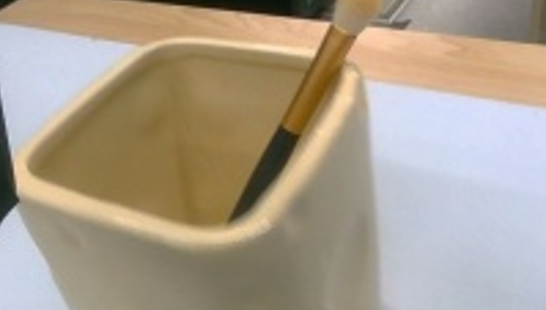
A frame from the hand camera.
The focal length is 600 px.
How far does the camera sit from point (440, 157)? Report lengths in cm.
30.6cm
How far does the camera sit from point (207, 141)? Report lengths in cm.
22.2cm
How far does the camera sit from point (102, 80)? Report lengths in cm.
18.8cm
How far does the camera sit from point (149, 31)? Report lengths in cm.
50.4cm
